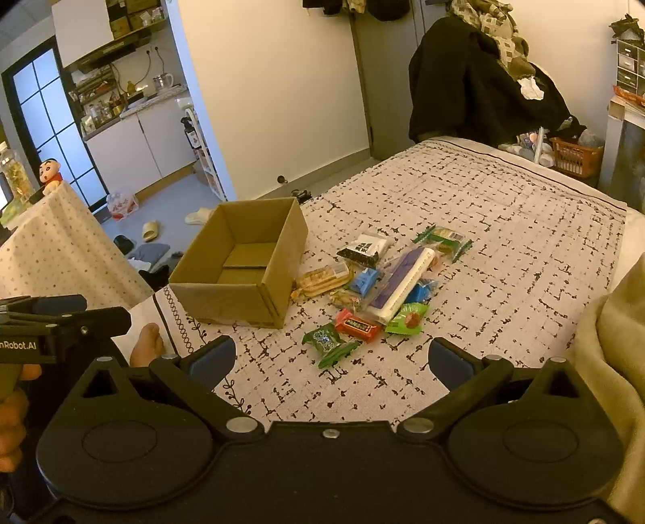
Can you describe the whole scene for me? A room with a bed covered by a pale, dark-patterned spread, on which an open cardboard box sits beside a pile of colorful packaged items. Clothes are heaped at the far side of the bed, and a kitchen area with a dark-framed glass door is visible through an opening on the left. Black gripper parts fill the bottom of the view.
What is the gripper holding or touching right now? Nothing.
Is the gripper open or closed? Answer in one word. Open.
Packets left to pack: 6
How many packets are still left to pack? There are 6 packets left to pack.
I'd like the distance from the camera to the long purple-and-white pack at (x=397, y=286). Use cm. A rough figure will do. 36
